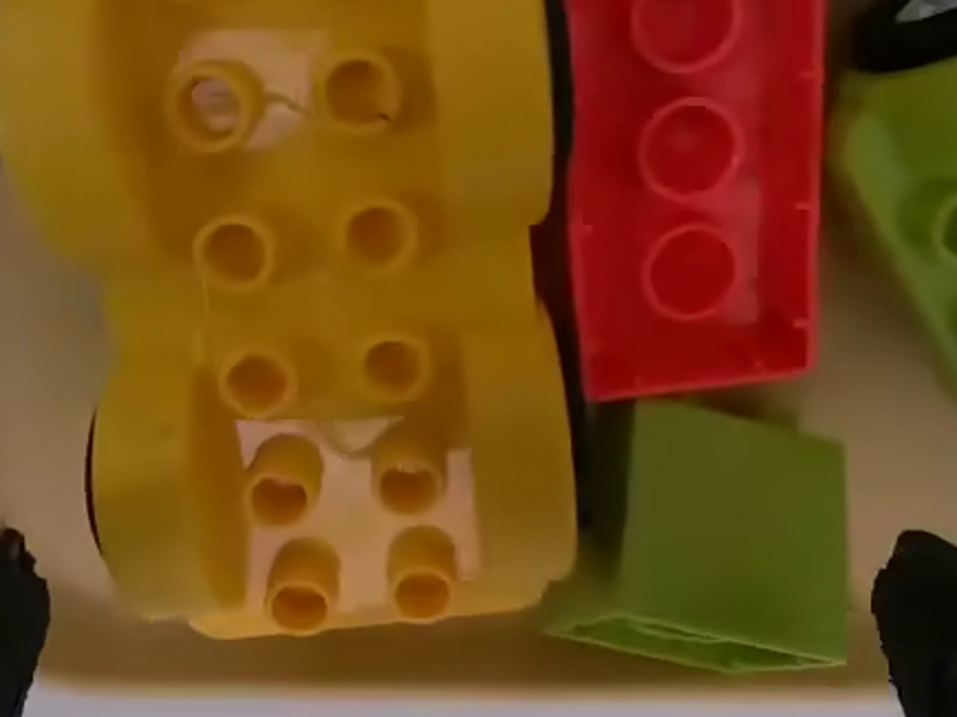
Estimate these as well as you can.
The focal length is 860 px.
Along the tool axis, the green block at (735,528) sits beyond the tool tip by 1.7 centimeters.
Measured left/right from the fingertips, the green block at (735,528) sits 3.7 centimeters to the right.
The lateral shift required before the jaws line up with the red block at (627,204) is 2.2 centimeters to the right.
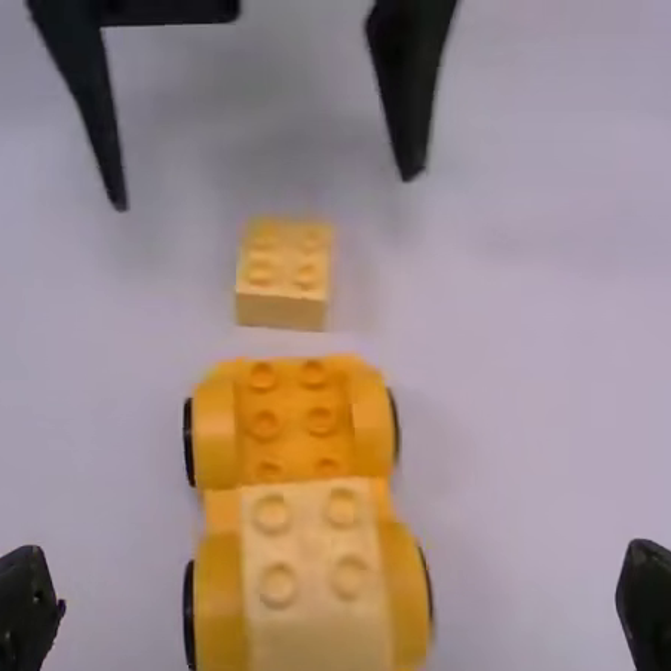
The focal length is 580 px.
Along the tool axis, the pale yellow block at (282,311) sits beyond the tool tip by 12.4 centimeters.
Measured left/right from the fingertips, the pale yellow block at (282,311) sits 1.9 centimeters to the left.
